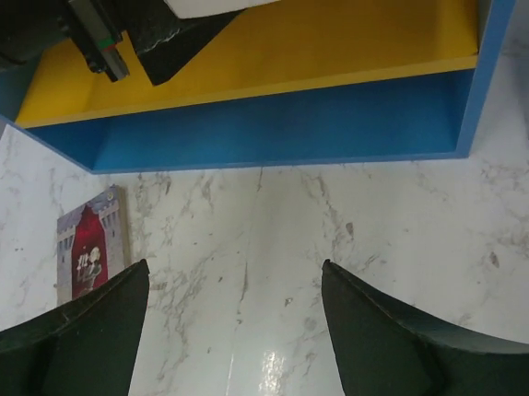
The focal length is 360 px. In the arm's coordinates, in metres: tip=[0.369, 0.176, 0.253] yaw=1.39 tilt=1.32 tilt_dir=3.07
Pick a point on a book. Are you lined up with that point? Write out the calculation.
Book: at (91, 232)
Going straight down, the gripper lands at: (337, 336)
Error right in the image: about -0.324 m
Error up in the image: about 0.159 m
Image right, in the arm's axes = (cos(yaw), sin(yaw)) = (cos(1.39), sin(1.39)) = (0.180, 0.984)
Image up, in the arm's axes = (-sin(yaw), cos(yaw)) = (-0.984, 0.180)
Move = error right * image right + error up * image up = -0.324 * (0.180, 0.984) + 0.159 * (-0.984, 0.180) = (-0.215, -0.290) m
New position = tip + move = (0.369, 0.176) + (-0.215, -0.290) = (0.154, -0.114) m
Length of the move = sqrt((-0.215)^2 + (-0.290)^2) = 0.361 m
Lined up (within 0.02 m)? 0.361 >= 0.02, so no
